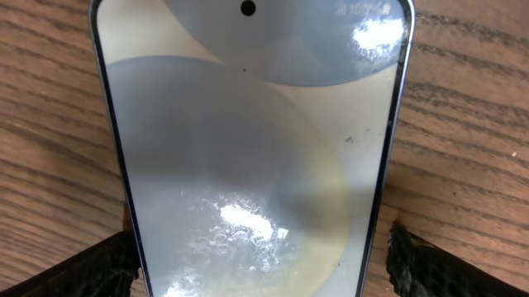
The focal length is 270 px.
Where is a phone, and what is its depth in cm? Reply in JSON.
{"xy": [252, 83], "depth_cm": 7.2}
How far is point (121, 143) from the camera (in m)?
0.080
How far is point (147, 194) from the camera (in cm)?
8.5
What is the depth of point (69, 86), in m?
0.076
